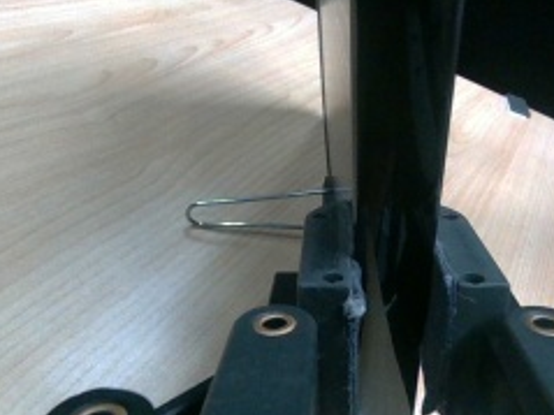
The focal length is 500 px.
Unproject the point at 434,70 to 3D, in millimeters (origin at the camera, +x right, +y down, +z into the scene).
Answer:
(21, -18, 66)

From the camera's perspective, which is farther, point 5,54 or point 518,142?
point 518,142

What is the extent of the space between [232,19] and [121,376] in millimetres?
403

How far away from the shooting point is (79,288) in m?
0.215

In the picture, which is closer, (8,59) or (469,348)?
(469,348)

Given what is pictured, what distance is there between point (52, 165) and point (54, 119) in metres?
0.047

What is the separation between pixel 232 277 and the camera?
0.778 ft

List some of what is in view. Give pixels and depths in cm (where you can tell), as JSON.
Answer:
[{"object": "thin board", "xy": [388, 184], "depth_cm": 7.4}, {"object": "bent wire stand", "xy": [246, 214]}]

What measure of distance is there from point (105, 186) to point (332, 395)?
21.4cm

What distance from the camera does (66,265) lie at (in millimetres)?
223

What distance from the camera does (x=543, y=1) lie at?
1.001 meters

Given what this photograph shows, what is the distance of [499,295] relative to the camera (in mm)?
73

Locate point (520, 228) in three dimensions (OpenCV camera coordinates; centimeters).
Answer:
(16.4, 1.4, 32.2)

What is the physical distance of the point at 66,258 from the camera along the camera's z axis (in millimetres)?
226

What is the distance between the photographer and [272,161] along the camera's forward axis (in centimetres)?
32.4

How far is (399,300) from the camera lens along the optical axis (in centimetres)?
8.2

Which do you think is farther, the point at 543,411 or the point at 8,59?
the point at 8,59

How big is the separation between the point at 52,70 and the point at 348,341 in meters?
0.334
